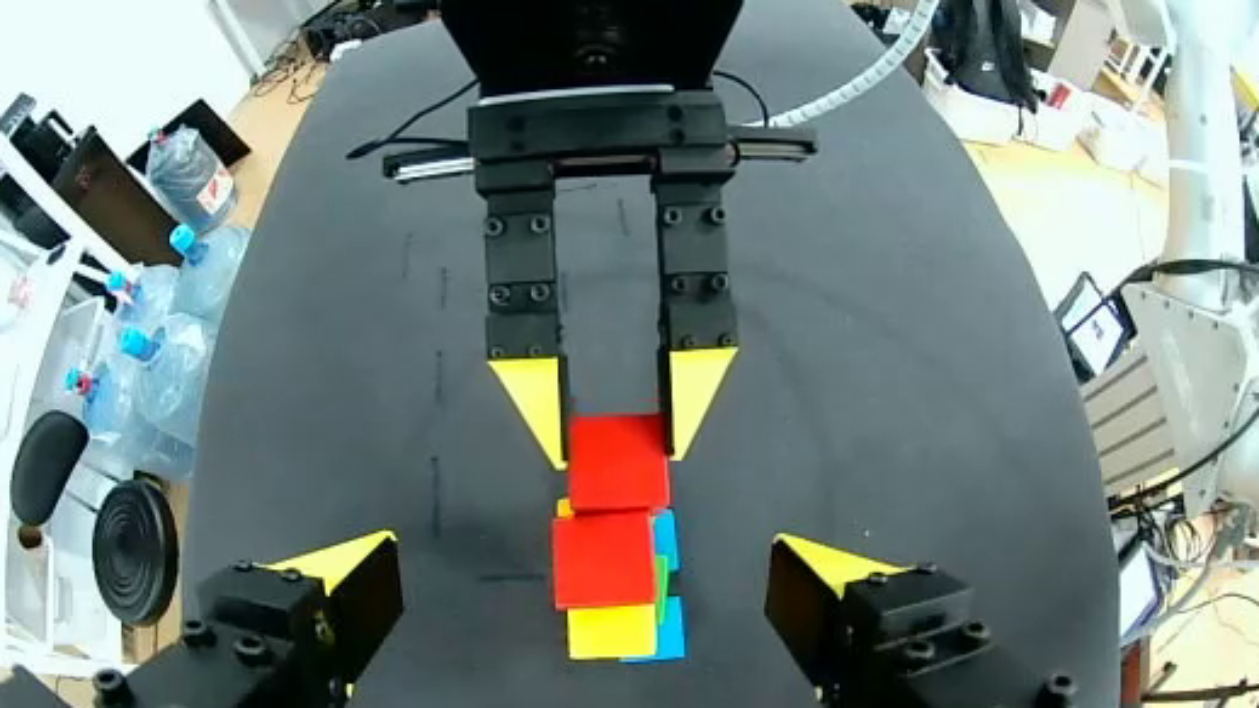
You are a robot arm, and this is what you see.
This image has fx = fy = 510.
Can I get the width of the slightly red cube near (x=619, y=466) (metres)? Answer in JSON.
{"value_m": 0.032}
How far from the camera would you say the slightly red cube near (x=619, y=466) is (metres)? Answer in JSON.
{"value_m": 0.160}
